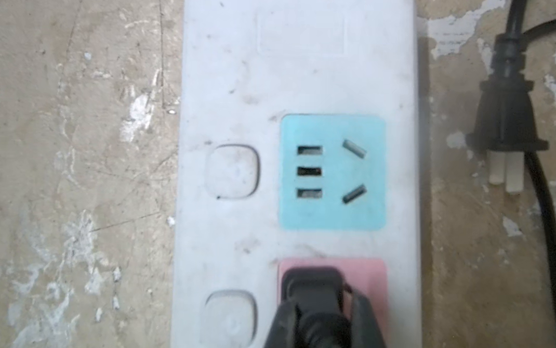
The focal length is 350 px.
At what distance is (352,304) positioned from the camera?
0.096 metres

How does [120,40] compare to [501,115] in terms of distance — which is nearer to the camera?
[501,115]

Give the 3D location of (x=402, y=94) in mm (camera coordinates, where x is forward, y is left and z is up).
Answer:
(107, -41, 24)

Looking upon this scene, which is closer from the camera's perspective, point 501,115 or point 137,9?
point 501,115

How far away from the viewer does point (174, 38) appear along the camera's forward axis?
0.467 ft

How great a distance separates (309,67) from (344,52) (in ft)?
0.041

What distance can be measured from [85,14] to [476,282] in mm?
187

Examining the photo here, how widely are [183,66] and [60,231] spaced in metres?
0.082

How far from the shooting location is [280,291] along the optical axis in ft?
0.358

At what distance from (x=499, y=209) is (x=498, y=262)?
1.9cm

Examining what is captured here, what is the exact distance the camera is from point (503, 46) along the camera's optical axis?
4.45 inches

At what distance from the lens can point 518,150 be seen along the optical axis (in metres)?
0.110

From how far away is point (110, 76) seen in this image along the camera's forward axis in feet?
0.475

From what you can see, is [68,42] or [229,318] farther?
[68,42]

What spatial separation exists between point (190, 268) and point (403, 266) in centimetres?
6.5

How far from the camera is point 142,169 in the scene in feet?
0.478

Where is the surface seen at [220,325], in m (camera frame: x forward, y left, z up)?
(0.115, 0.016, -0.041)

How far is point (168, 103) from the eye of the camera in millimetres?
144

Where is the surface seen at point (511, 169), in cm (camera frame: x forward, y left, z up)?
(13.4, -9.5, 0.2)

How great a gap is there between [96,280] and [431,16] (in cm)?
16.6

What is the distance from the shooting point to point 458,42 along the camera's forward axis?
0.441ft
